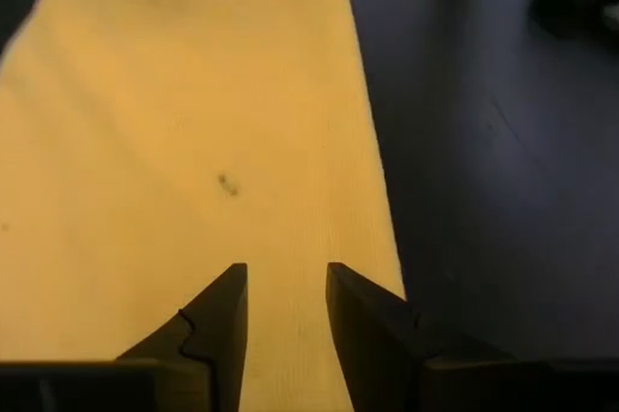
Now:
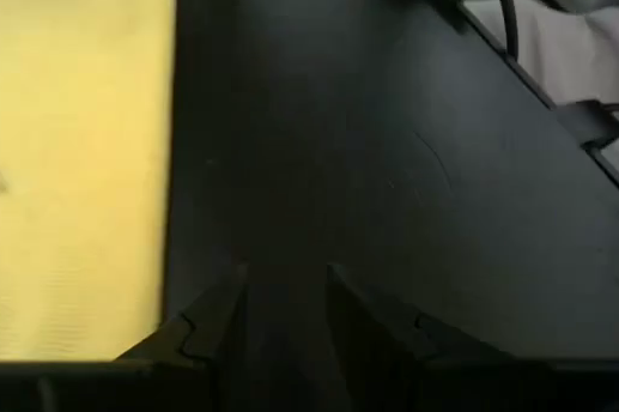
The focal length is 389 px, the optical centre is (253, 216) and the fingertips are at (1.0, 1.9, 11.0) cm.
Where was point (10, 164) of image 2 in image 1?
[236, 169]
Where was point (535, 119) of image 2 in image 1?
out of view
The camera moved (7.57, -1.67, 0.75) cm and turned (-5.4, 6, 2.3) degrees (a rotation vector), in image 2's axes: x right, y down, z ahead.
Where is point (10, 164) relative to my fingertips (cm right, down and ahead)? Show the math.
In image 1: (236, 169)
Lens distortion: small
Corrected for the turn = (236, 169) rotated by (5.4, -6, -2.3) degrees = (192, 132)
Disparity in x = 192 - 10 = 182 px
Pixels from centre = 192 - 253 = -61 px
Depth = (focal length * move right - pixels from centre * move ahead) / disparity = (389 * 7.57 - (-61) * 0.75) / 182 = (2944.73 - (-45.75)) / 182 = 2990.48 / 182 = 16.4 cm
Right of the camera: about -10.4 cm
Down from the camera: about -2.2 cm
Offset = (right, down, depth) - fingertips = (-10.4, -2.2, 16.4) - (1.0, 1.9, 11.0) = (-11.4, -4.1, 5.4) cm
Would closing now pinch that exact spot? no
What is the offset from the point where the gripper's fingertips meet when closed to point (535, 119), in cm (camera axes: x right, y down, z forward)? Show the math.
In image 1: out of view, so can't triangulate
Estimated depth: about 21.9 cm
Right of the camera: about 16.1 cm
Down from the camera: about -5.6 cm
Offset = (right, down, depth) - fingertips = (16.1, -5.6, 21.9) - (1.0, 1.9, 11.0) = (15.1, -7.5, 10.9) cm
Would closing now pinch that exact spot? no
